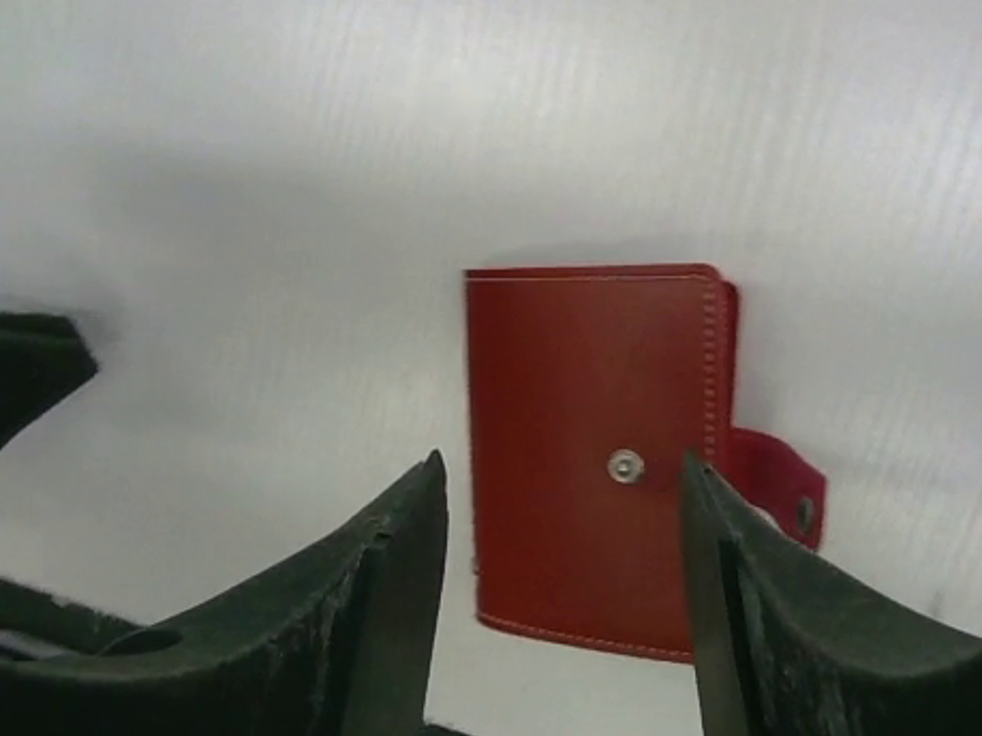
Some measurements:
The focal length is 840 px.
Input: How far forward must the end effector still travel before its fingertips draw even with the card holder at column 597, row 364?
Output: 6.6 cm.
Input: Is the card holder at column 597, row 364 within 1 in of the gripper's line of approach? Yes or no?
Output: No.
